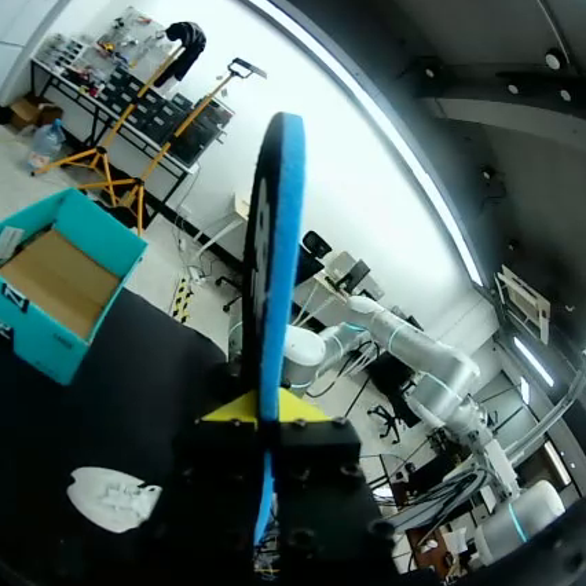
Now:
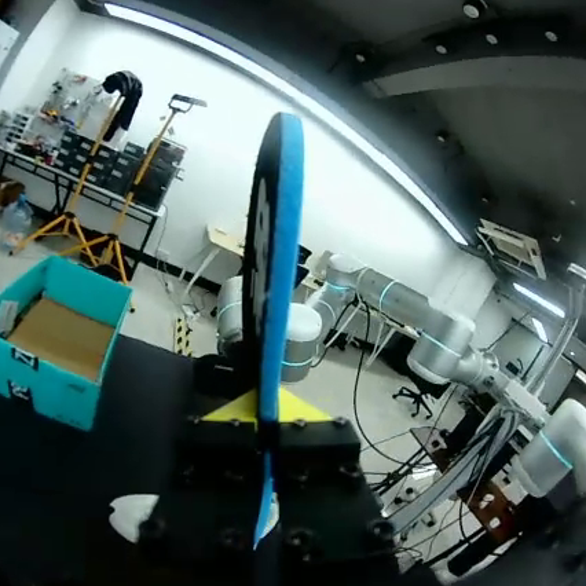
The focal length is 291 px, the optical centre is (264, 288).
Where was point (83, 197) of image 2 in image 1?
[119, 136]
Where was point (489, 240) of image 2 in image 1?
[504, 287]
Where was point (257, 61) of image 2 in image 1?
[328, 47]
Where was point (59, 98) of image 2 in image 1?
[119, 34]
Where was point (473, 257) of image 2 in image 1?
[484, 300]
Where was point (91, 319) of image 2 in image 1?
[97, 264]
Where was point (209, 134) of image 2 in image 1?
[262, 105]
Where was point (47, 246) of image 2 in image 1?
[70, 176]
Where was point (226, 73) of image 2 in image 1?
[293, 51]
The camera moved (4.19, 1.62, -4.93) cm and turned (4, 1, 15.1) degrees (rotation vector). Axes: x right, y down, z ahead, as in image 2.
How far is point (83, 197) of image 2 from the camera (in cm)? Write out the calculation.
In image 1: (119, 136)
Lens distortion: too large to triangulate
Depth ≈ 284.2 cm
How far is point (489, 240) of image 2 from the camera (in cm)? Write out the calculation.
In image 1: (504, 287)
Lens distortion: too large to triangulate
Depth ≈ 375.5 cm
